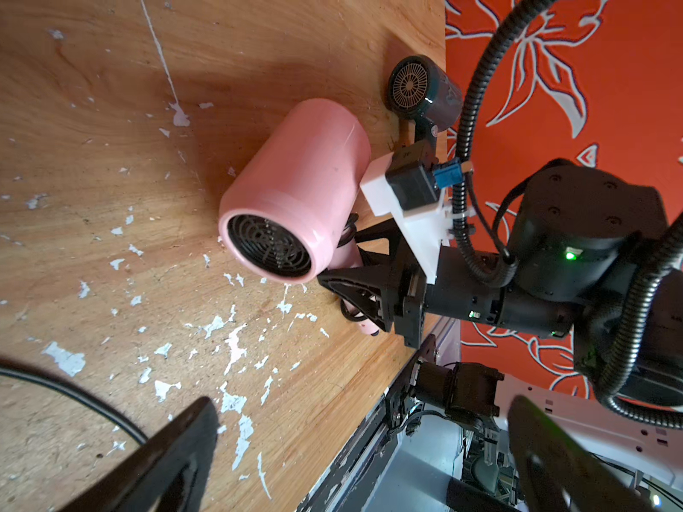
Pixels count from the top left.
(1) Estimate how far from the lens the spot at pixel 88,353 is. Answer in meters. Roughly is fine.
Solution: 0.14 meters, roughly.
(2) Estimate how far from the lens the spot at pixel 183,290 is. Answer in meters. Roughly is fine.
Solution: 0.17 meters, roughly.
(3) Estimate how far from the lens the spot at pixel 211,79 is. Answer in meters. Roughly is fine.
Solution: 0.16 meters, roughly.
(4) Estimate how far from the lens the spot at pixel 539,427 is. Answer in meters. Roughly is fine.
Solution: 0.07 meters, roughly.
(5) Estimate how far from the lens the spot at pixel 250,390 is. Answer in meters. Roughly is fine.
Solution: 0.21 meters, roughly.
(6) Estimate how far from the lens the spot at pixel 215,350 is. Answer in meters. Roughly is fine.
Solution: 0.19 meters, roughly.
